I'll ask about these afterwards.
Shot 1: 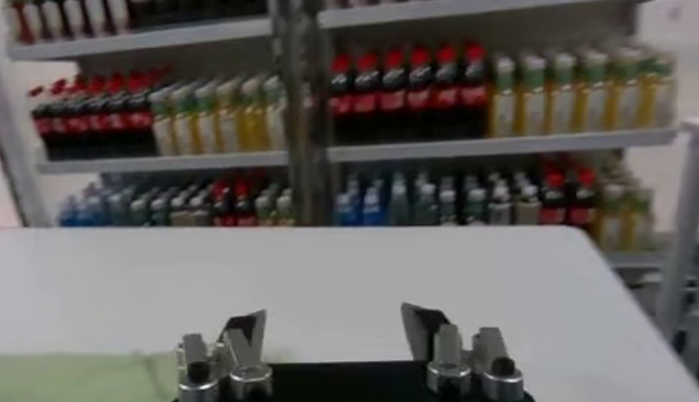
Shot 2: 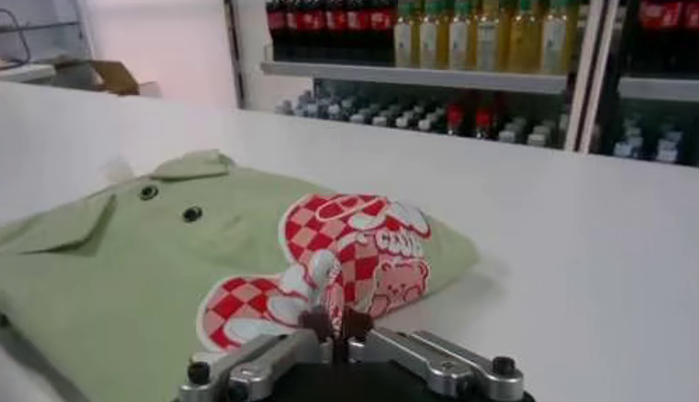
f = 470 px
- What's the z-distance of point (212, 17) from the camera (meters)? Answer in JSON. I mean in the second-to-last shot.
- {"value_m": 1.32}
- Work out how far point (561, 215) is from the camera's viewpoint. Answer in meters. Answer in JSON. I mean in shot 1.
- {"value_m": 1.29}
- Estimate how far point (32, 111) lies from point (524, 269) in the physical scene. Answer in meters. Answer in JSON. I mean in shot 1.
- {"value_m": 1.57}
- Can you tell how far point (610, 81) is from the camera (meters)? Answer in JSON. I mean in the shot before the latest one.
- {"value_m": 1.19}
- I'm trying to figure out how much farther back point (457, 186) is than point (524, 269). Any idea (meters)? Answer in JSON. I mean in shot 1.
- {"value_m": 0.94}
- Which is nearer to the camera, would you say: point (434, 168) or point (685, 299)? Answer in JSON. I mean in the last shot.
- {"value": "point (685, 299)"}
